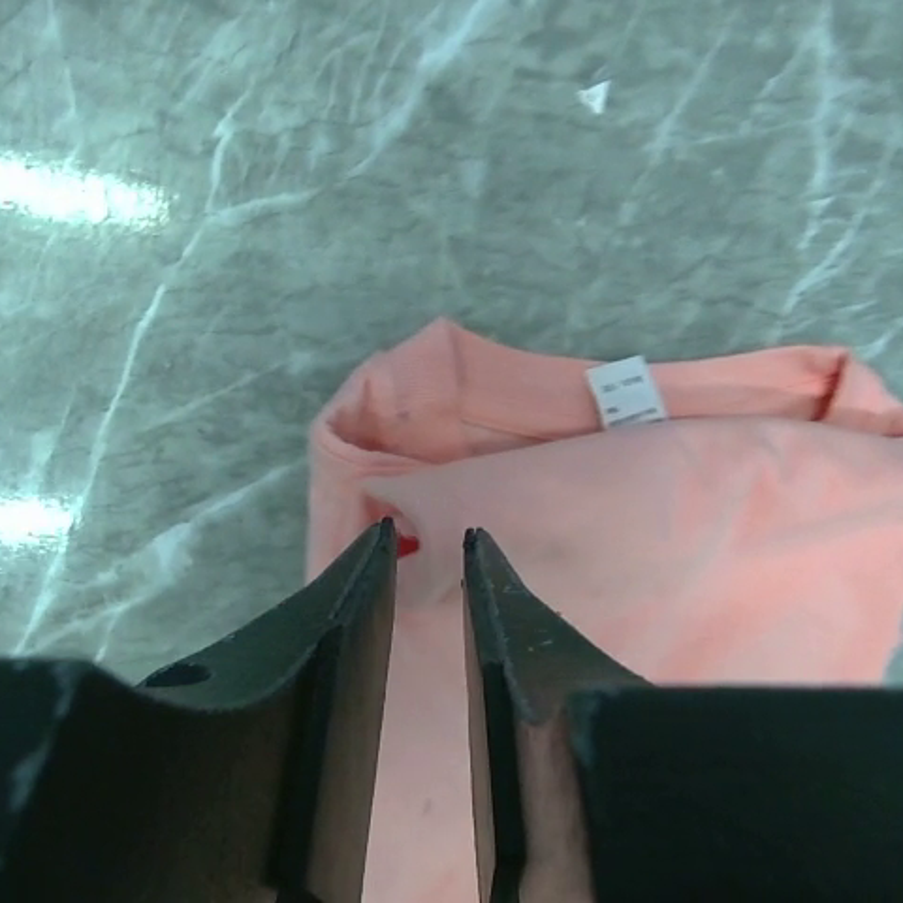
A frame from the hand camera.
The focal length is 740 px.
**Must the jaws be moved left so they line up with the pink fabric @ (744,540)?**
Nope.

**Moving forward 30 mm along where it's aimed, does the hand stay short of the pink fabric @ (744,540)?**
Yep.

